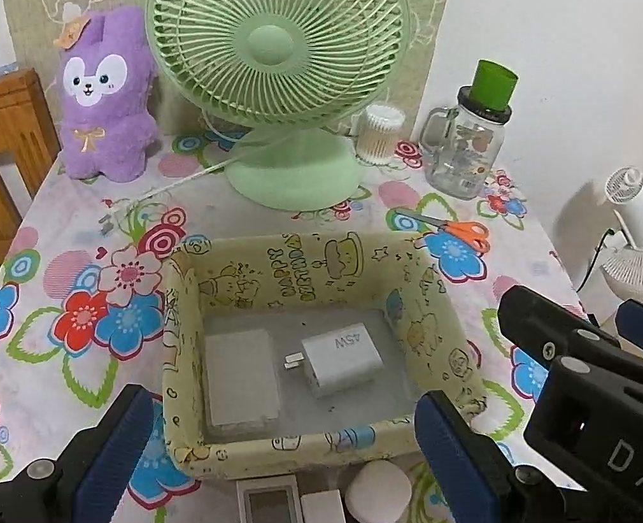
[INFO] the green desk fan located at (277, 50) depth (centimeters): 26.4
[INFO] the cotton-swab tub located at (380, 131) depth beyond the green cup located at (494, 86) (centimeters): 10.0
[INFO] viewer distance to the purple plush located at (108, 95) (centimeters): 37.8
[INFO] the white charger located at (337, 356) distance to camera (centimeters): 30.0
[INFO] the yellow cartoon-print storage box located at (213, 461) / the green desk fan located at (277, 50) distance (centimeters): 27.8
